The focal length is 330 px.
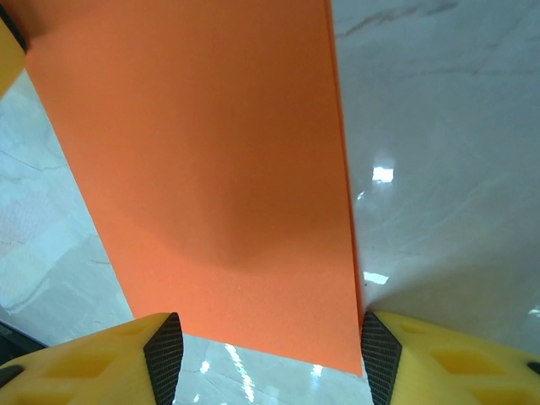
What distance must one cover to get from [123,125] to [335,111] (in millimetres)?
62

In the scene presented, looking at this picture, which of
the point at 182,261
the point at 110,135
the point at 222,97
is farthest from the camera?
the point at 182,261

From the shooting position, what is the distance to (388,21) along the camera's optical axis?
0.169ft

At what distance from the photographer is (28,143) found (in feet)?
0.409

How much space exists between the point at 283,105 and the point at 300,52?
0.035 ft

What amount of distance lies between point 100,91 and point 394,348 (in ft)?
0.320

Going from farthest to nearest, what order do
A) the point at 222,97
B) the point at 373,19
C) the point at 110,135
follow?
the point at 110,135, the point at 222,97, the point at 373,19

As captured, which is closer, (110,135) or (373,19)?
(373,19)

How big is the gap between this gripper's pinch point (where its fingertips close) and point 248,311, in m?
0.027

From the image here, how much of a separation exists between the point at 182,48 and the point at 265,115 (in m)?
0.023

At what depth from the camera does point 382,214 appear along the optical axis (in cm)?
7.2

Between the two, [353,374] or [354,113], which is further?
[353,374]

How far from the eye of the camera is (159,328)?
0.258ft

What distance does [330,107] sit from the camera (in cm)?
6.4

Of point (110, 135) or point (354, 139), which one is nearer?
point (354, 139)

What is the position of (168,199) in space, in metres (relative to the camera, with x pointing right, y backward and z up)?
(-0.031, -0.104, 0.001)

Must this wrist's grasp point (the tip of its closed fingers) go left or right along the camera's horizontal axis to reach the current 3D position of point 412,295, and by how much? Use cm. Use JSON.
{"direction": "right", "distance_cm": 3.4}

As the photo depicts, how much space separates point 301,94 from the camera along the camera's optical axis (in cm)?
6.5

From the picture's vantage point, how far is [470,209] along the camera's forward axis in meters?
0.062

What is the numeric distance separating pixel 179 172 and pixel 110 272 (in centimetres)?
9.1

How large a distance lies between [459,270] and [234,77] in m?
0.063

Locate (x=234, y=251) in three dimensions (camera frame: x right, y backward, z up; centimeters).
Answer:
(-1.0, -10.3, -1.5)

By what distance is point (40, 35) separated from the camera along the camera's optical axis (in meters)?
0.089

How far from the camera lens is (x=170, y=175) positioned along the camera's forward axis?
3.80 inches

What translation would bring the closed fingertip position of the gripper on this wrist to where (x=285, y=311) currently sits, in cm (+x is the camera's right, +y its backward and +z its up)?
(0.5, -1.5, 0.0)

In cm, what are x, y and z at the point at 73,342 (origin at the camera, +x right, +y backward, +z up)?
(-4.2, -7.2, -3.1)

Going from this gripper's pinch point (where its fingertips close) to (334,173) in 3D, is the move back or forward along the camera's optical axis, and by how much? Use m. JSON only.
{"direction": "back", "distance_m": 0.021}
